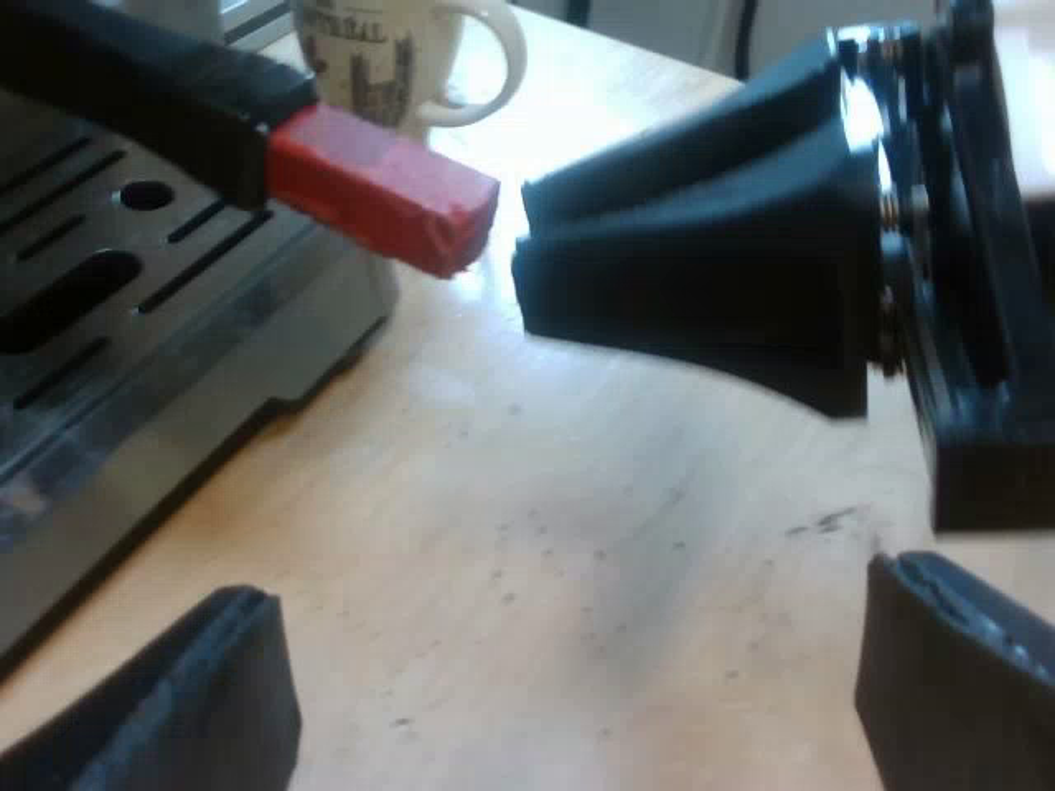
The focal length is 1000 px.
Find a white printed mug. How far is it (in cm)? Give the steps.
Position in the image: (379, 56)
Opposite edges: (309, 65), (525, 65)
Apparent size = 525 − 309 = 216 px
Physical size ≈ 9.4 cm
Distance = focal length × physical size / apparent size = 1000 × 9.4 / 216 = 43.5 cm
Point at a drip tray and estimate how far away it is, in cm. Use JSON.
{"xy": [170, 317], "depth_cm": 30.7}
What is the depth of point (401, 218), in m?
0.21
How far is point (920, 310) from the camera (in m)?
0.18
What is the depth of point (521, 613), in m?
0.31
